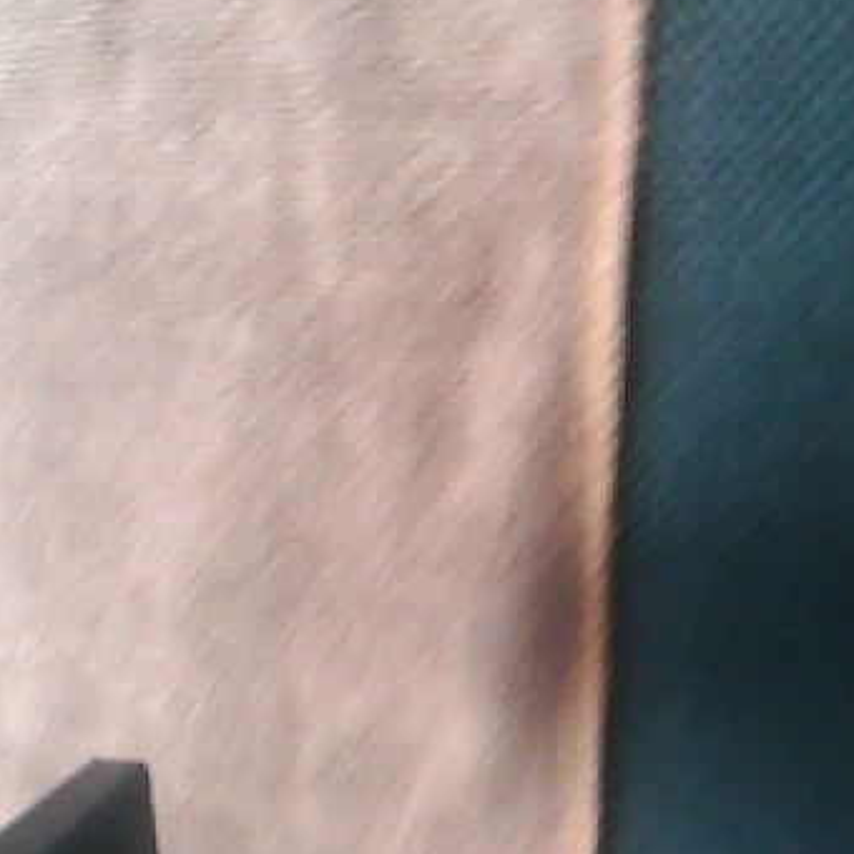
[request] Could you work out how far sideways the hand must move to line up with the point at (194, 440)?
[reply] Seen from the wrist camera, the point at (194, 440) is offset from the fingertips by 4.3 cm left.
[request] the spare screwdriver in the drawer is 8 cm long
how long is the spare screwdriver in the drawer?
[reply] 8 cm
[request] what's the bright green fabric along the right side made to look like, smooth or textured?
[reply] it's dark teal, not bright green, and looks textured
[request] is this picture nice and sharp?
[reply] no, it's quite blurry, with smeared streaks across the fabric.
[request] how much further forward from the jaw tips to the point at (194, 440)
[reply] For the fingertips to be even with the point at (194, 440), the arm must advance 6.6 cm.
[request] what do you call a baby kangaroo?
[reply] a joey
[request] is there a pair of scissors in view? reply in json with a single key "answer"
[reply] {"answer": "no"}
